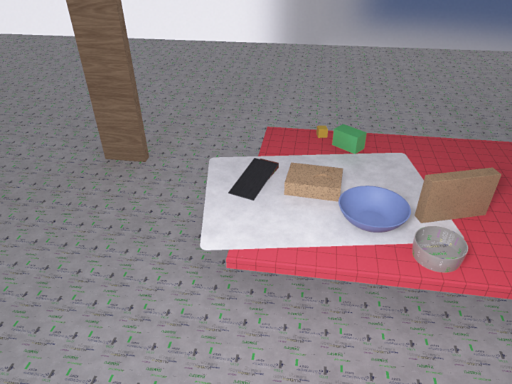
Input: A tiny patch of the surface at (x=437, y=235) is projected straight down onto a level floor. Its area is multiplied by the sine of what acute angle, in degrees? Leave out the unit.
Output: 5
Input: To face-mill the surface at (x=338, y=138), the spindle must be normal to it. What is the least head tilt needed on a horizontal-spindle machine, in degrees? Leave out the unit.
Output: 0
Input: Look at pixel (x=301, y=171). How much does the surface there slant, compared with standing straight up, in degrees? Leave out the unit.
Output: 90
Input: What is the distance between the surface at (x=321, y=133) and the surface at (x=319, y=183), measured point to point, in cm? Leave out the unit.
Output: 30.8
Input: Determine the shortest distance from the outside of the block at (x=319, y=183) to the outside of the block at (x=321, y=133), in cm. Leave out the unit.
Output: 22.6
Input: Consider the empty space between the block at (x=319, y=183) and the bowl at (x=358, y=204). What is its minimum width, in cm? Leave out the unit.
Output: 1.9
